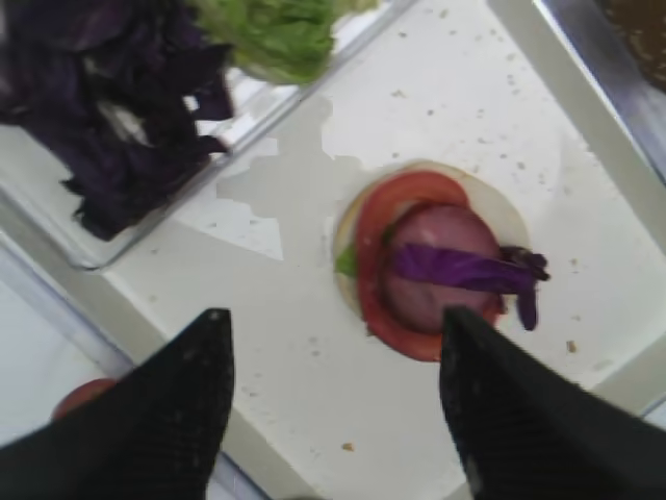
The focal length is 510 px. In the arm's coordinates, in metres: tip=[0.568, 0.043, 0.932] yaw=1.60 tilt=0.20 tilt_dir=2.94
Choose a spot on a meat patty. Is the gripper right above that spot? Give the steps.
Meat patty: at (419, 296)
Spot straight below the gripper: (320, 232)
Error right in the picture ≈ 0.044 m
Error up in the picture ≈ -0.024 m
Picture right, in the arm's axes = (cos(yaw), sin(yaw)) = (cos(1.60), sin(1.60)) = (-0.029, 1.000)
Picture up, in the arm's axes = (-sin(yaw), cos(yaw)) = (-1.000, -0.029)
Move = error right * picture right + error up * picture up = 0.044 * (-0.029, 1.000) + (-0.024) * (-1.000, -0.029) = (0.023, 0.045) m
New position = tip + move = (0.568, 0.043) + (0.023, 0.045) = (0.591, 0.088) m
Distance to move = sqrt(0.023^2 + 0.045^2) = 0.051 m
Lined up (within 0.02 m)? 0.051 >= 0.02, so no
